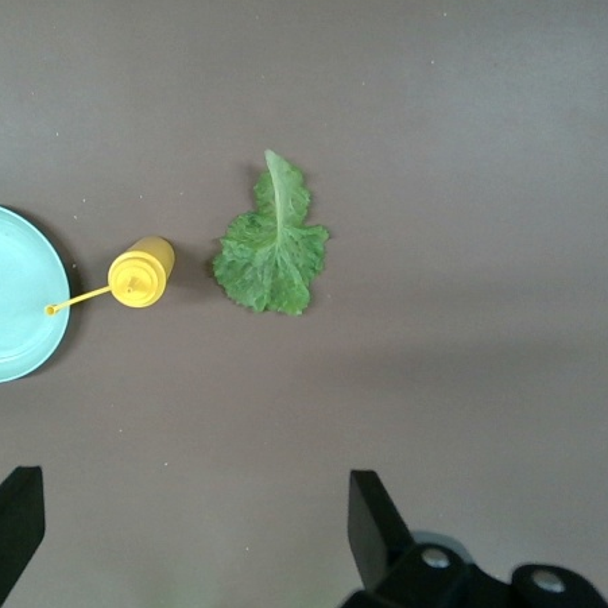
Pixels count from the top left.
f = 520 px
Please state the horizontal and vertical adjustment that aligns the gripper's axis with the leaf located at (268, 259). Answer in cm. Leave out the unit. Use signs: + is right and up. 5.0, 4.9
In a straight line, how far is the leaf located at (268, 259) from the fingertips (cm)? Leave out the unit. 39.9
